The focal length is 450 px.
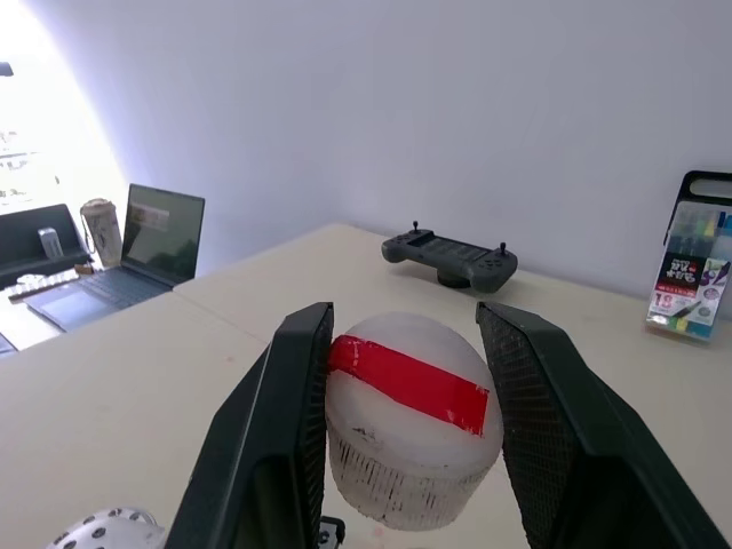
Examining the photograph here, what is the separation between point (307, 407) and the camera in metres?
0.063

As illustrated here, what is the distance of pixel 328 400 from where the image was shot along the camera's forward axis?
0.080 m

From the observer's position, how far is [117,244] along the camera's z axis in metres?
1.272

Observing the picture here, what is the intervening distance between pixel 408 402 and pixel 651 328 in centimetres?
60.1

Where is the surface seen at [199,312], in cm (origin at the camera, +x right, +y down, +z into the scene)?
(-24.4, 5.7, 67.1)

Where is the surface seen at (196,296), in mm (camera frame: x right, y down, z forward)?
(-268, 35, 722)

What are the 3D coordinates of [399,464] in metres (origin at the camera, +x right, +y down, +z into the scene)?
(0.006, 0.031, 0.073)

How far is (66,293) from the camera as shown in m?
1.067

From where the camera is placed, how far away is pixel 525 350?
0.249ft

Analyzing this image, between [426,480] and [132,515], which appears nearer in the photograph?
[426,480]

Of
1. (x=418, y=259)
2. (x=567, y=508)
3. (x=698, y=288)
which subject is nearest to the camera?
(x=567, y=508)

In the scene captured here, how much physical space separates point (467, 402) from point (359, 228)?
88.9cm

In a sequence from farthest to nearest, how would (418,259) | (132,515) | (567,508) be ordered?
(418,259) > (132,515) > (567,508)

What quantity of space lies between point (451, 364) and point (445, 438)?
14 millimetres

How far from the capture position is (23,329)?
3.045 ft

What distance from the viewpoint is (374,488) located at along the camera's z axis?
0.078 meters

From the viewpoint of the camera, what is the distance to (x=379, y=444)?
7.4 centimetres

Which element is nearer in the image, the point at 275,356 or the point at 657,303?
the point at 275,356

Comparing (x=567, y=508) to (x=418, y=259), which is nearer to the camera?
(x=567, y=508)

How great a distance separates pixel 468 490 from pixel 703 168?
2.084 feet

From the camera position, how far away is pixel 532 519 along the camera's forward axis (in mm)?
72

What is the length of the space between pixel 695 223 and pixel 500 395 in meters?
0.591
